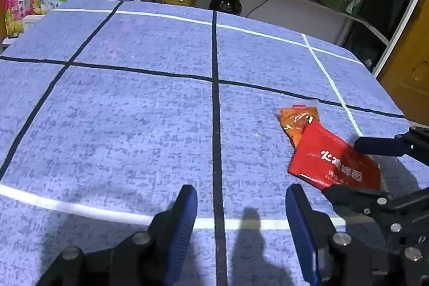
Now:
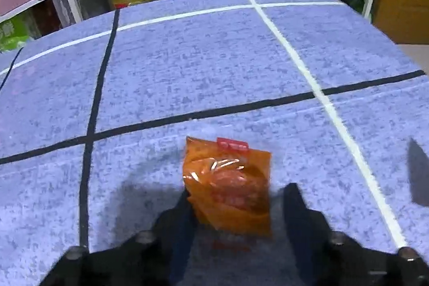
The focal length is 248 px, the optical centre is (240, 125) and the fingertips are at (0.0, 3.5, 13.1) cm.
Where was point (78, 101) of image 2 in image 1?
[199, 57]
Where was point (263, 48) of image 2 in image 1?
[314, 73]
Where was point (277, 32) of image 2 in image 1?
[322, 67]
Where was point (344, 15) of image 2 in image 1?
[362, 71]
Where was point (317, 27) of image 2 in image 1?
[344, 72]
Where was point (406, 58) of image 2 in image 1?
[396, 107]
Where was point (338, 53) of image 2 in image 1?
[356, 91]
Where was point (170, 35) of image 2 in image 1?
[257, 44]
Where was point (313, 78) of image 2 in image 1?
[341, 97]
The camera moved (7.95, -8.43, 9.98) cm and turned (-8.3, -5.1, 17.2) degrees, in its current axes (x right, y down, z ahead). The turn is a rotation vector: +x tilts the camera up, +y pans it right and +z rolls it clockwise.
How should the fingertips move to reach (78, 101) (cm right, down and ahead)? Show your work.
Match in image 1: (199, 57)
Lens distortion: too large to triangulate
Estimated depth ~ 16.7 cm
Right of the camera ~ -12.9 cm
Down from the camera ~ -1.9 cm
From the fingertips = (right, down, depth) - fingertips = (-12.9, -1.9, 16.7) - (0.0, 3.5, 13.1) = (-12.9, -5.4, 3.6) cm
Between the fingers? no
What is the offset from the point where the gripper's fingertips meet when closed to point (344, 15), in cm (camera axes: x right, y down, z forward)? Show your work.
Match in image 1: (362, 71)
Lens distortion: noticeable, but triangulation still works here
With the camera's turn undone = (362, 71) rotated by (8.3, 5.1, -17.2) degrees = (368, -13)
Shift in y = -13 - 15 = -28 px
Pixels from centre = -13 - 125 = -138 px
Depth = (focal length * move down - pixels from centre * move ahead) / shift = (248 * (-8.43) - (-138) * 9.98) / (-28) = (-2090.64 - (-1377.24)) / (-28) = -713.4 / (-28) = 25.5 cm
Right of the camera ~ 12.4 cm
Down from the camera ~ -13.1 cm
From the fingertips = (right, down, depth) - fingertips = (12.4, -13.1, 25.5) - (0.0, 3.5, 13.1) = (12.4, -16.6, 12.4) cm
Between the fingers? no
